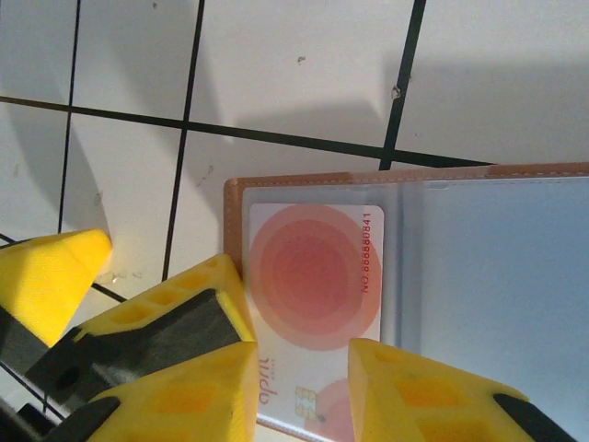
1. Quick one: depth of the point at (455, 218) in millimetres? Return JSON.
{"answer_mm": 111}
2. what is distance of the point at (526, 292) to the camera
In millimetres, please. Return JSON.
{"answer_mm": 102}
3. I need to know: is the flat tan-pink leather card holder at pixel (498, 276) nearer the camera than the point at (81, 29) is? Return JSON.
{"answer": true}
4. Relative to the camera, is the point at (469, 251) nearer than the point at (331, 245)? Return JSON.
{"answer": true}
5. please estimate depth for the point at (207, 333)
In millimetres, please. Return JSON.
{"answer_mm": 109}
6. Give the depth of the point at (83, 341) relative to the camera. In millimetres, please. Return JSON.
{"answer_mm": 94}
